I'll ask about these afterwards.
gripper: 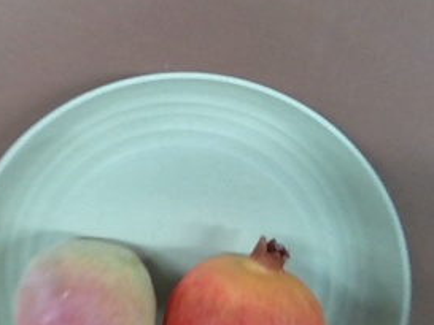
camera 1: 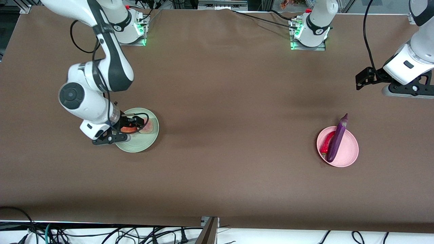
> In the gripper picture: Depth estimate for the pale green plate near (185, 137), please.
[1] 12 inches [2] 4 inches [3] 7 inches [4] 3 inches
[1] 12 inches
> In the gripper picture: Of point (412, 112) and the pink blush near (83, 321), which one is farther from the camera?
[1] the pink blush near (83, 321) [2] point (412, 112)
[2] point (412, 112)
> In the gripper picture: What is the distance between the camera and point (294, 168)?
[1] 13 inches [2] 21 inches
[1] 13 inches
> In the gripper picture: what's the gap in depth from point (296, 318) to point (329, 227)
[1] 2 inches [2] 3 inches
[1] 2 inches
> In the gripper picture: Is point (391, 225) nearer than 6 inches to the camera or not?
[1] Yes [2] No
[2] No
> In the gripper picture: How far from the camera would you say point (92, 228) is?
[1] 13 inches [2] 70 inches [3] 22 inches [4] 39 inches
[1] 13 inches
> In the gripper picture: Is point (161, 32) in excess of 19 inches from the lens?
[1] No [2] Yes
[1] No
